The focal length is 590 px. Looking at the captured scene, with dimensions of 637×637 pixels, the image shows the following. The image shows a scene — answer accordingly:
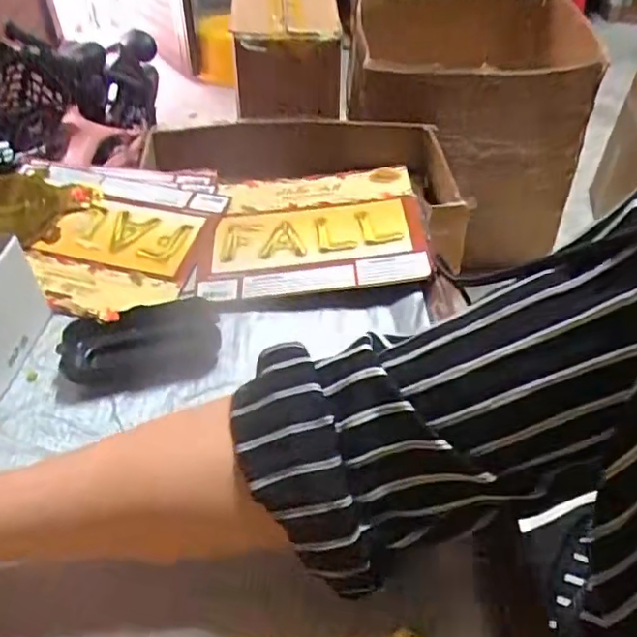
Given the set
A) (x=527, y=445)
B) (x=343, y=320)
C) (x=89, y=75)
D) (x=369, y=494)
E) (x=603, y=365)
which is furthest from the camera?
(x=89, y=75)

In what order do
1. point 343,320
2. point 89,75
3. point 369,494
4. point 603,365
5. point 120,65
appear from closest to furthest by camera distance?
point 603,365 → point 369,494 → point 343,320 → point 89,75 → point 120,65

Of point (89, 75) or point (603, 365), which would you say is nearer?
point (603, 365)

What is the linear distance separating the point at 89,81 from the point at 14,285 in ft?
3.514

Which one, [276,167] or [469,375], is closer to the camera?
[469,375]

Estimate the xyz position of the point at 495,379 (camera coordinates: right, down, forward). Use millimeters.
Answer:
(71, 24, 239)

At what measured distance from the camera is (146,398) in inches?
16.48

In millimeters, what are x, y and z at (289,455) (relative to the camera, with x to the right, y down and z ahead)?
(-13, 61, 266)

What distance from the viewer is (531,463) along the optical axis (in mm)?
249

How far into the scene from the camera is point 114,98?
1563 millimetres

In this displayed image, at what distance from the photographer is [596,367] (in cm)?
22.0

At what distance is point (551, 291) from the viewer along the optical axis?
0.772 feet

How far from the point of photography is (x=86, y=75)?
1294mm

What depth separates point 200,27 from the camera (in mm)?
1902

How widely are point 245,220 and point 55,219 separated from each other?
6.61 inches

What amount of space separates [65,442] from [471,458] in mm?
272

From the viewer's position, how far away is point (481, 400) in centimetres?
24.2

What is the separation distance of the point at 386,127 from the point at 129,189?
818mm

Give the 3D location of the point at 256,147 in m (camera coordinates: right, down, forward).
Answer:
(-0.135, -0.369, 1.284)

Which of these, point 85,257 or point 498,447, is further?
point 85,257

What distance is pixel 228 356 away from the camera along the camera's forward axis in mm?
444

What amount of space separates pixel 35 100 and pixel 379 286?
875 mm

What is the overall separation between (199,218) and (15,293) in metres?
0.166
